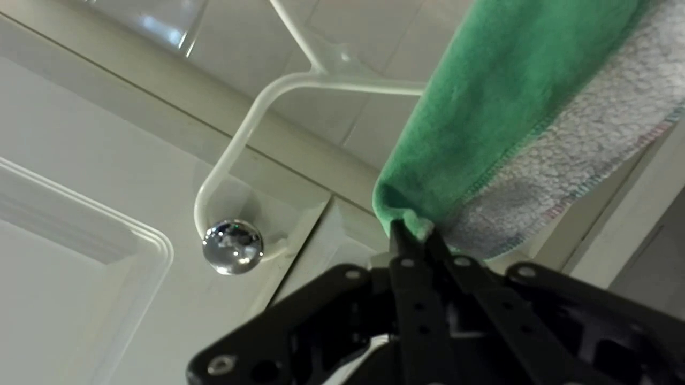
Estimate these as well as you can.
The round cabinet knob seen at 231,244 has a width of 31 millimeters.
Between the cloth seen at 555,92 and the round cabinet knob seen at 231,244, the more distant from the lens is the round cabinet knob.
